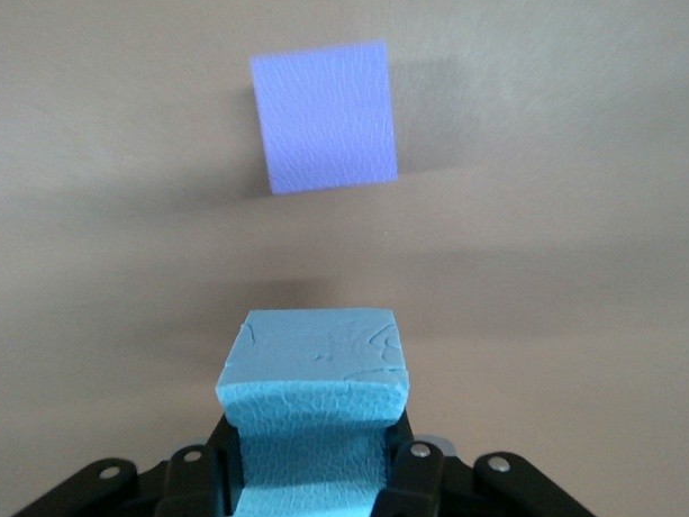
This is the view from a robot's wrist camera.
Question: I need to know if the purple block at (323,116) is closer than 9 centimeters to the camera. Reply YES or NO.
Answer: NO

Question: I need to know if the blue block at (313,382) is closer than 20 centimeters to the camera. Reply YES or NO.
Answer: YES

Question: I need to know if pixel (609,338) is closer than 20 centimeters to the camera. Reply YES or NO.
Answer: NO

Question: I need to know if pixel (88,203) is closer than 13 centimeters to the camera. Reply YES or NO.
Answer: NO

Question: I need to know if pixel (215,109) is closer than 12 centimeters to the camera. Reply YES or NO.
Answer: NO

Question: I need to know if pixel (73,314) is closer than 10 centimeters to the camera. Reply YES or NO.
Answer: NO

